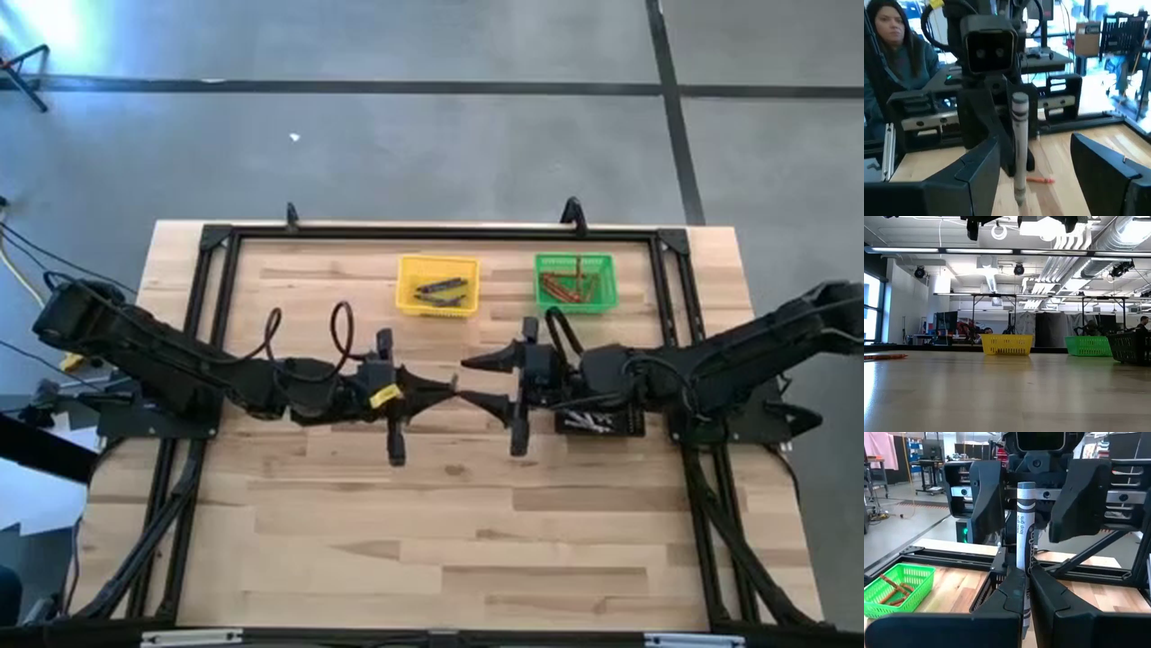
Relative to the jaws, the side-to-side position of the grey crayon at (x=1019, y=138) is 11 mm to the left.
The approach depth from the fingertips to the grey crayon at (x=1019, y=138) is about 5 mm.
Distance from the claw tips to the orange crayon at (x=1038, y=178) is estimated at 392 mm.
